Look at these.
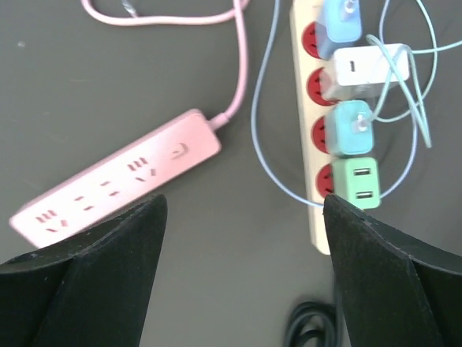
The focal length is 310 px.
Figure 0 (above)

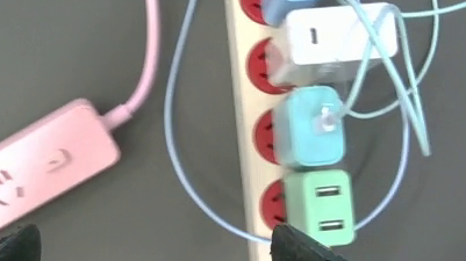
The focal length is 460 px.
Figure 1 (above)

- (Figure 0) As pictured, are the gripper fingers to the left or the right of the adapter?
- Left
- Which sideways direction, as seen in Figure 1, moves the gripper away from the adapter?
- Left
